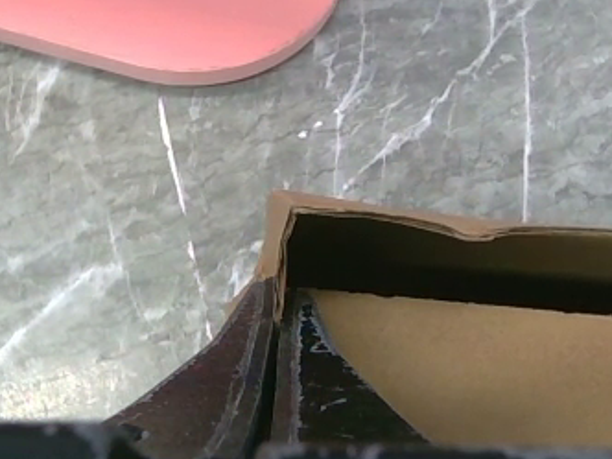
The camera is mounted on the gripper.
> What depth does the camera see the point at (x=70, y=194) at? Round it. Reply in plain English.
In this image, the depth of the point at (x=70, y=194) is roughly 14 inches.
> The point at (x=15, y=4) — depth? Round it. Reply in plain English.
From the viewpoint of this photo, the point at (x=15, y=4) is 14 inches away.
> If you measured straight from the point at (x=15, y=4) to the point at (x=233, y=389) with a ruler, what would you get? Round it. Reply in plain English.
The Euclidean distance from the point at (x=15, y=4) to the point at (x=233, y=389) measures 12 inches.
> What's the camera depth reading for the point at (x=216, y=388)? Round it. Reply in plain English.
The distance from the camera to the point at (x=216, y=388) is 4 inches.
> Give me the range from the camera to the point at (x=576, y=393). Round it. Reply in plain English.
The camera is separated from the point at (x=576, y=393) by 7 inches.
> Compute the norm of the vector from the point at (x=216, y=388) to the point at (x=316, y=137). Round it. Reply in plain English.
The segment joining the point at (x=216, y=388) and the point at (x=316, y=137) has a length of 12 inches.
> What distance separates the point at (x=507, y=74) from the camera? Round it. Reply in plain English.
The point at (x=507, y=74) has a depth from the camera of 16 inches.
